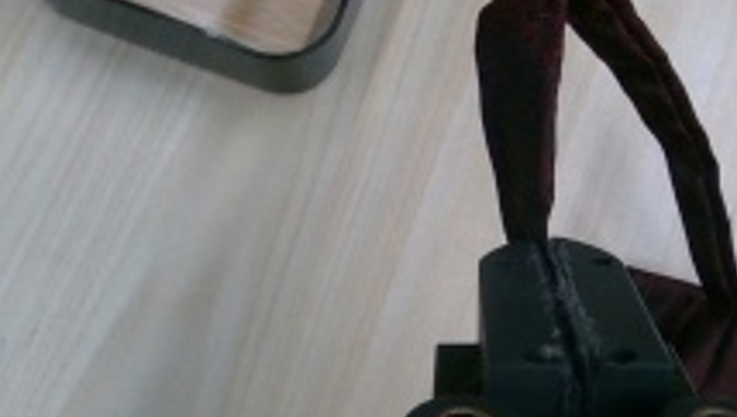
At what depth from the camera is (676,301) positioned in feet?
0.750

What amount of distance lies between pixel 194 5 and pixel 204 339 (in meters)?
0.102

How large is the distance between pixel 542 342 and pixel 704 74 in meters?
0.206

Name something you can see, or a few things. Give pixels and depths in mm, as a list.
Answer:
- maroon strap [521, 84]: 123 mm

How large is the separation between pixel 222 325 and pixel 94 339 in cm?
3.6

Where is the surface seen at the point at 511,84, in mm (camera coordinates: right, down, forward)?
(24, -21, 124)

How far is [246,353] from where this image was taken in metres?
0.229

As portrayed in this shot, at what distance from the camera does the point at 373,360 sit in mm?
229

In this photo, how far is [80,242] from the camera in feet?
0.770

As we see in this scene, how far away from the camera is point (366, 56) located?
0.819 feet

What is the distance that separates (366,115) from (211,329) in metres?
0.082

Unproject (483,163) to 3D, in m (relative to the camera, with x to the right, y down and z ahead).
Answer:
(0.038, -0.015, 0.243)

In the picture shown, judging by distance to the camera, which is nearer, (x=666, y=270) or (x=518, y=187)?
(x=518, y=187)

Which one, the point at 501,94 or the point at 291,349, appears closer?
the point at 501,94

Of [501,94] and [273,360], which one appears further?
[273,360]

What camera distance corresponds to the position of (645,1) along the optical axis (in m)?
0.258

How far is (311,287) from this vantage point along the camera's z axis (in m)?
0.234

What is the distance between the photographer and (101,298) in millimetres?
232
